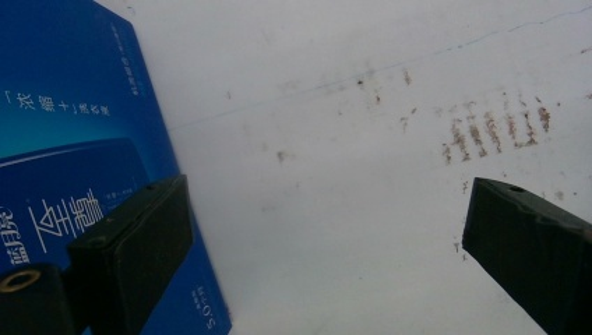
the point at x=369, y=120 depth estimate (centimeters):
21.4
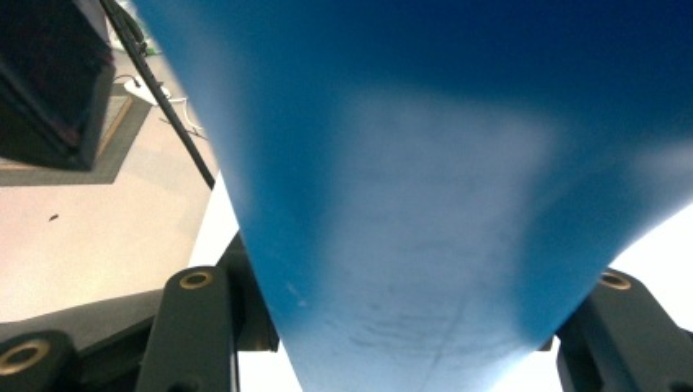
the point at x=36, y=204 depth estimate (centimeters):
123.0
